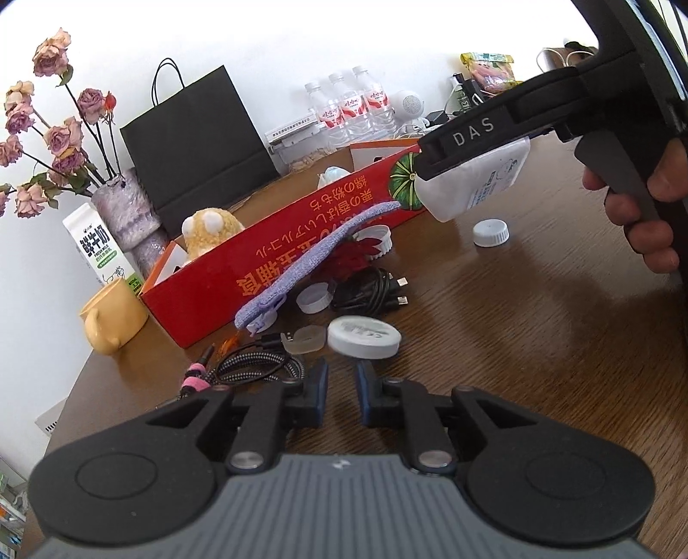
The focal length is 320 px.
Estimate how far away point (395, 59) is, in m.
0.676
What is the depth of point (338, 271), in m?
0.244
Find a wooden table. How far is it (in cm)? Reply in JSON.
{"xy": [516, 323], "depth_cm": 15.9}
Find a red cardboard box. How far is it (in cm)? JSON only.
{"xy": [275, 258], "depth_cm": 29.0}
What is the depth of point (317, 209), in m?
0.287
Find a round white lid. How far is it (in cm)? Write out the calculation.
Pixel: (363, 338)
Edge pixels: (327, 332), (399, 343)
Apparent size = √((399 - 327)² + (343 - 332)²) = 73 px
True size ≈ 3.8 cm
Depth = focal length × true size / apparent size = 320 × 3.8 / 73 = 16.7 cm
